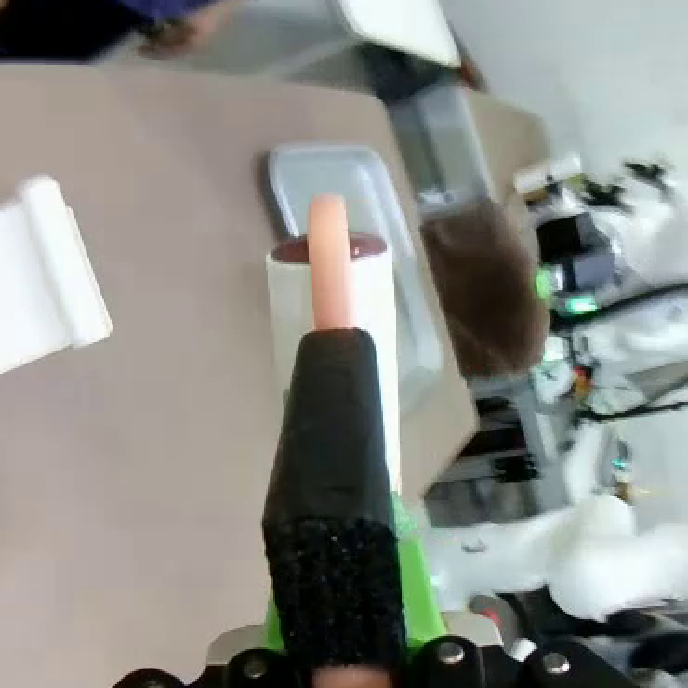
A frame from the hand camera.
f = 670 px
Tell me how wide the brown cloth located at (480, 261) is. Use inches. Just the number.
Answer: 3.6
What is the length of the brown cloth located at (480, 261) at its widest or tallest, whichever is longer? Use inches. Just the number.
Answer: 6.3
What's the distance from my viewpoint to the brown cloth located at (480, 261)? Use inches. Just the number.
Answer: 23.1
